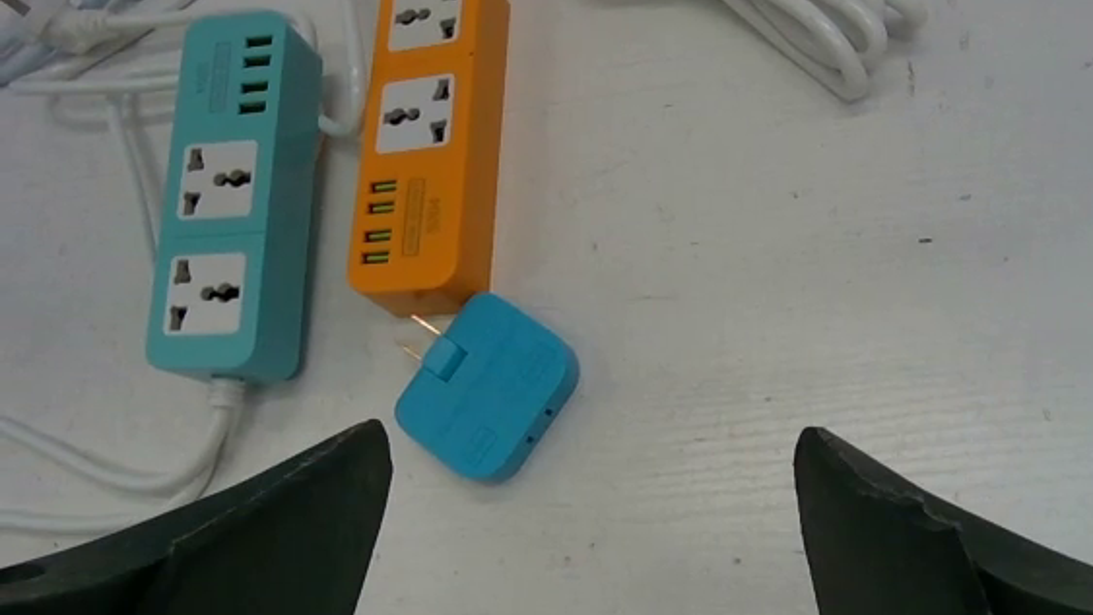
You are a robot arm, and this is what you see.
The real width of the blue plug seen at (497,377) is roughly 5.7 cm.
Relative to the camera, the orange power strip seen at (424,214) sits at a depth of 30.1 cm.
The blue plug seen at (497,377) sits 29.0 cm from the camera.
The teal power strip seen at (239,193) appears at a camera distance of 31.0 cm.
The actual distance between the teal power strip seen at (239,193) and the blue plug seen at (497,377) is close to 13.5 cm.
